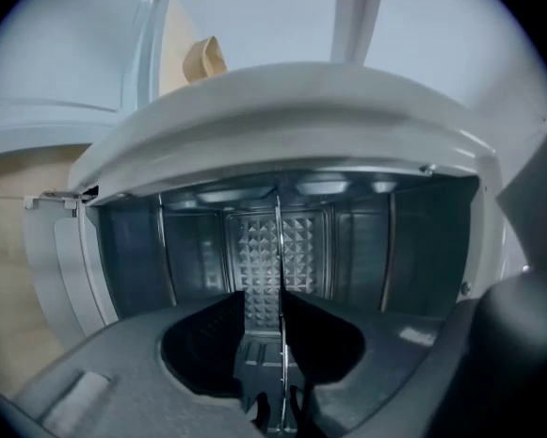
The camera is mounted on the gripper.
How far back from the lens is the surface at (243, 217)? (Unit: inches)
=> 11.0 inches
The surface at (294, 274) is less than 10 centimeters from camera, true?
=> nope
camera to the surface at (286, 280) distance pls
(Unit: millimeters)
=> 286 millimeters
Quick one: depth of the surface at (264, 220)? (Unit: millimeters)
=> 281 millimeters
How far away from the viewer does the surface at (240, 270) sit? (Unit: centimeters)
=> 28.5 centimeters
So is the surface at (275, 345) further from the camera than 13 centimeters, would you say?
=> yep
